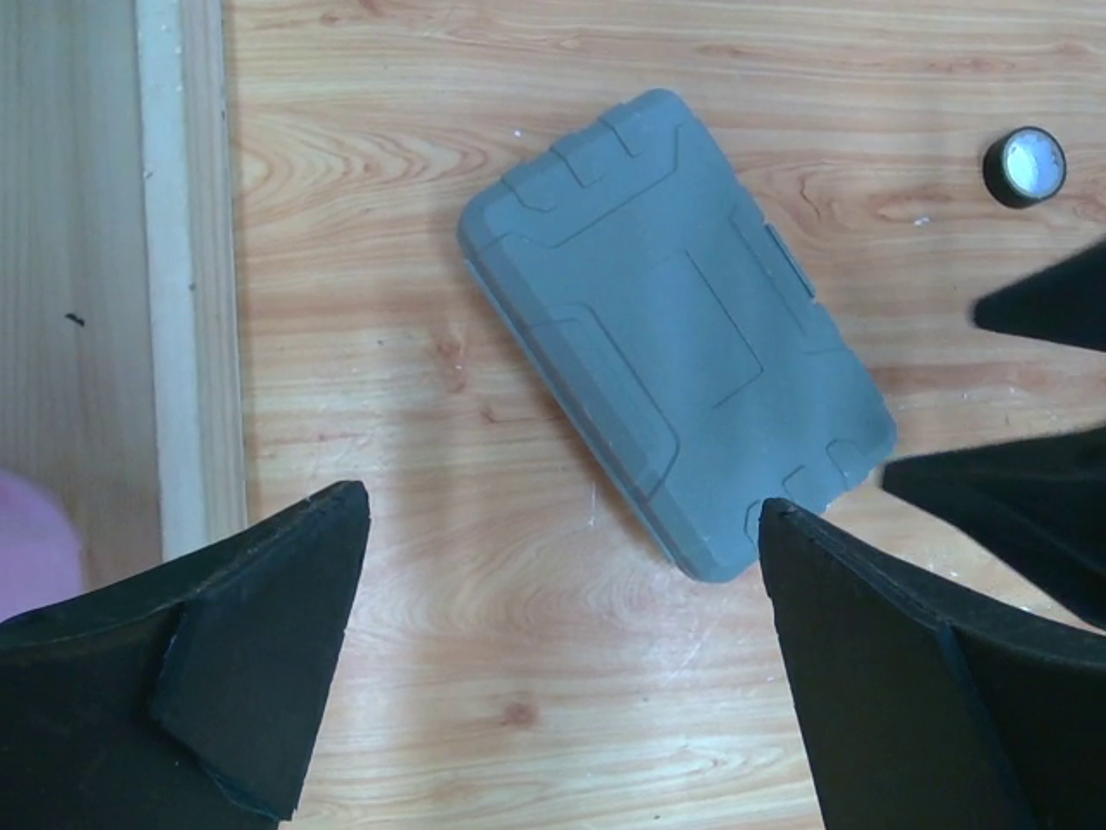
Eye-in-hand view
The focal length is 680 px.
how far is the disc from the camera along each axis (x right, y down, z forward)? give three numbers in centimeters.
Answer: (25.8, -13.9, 36.5)
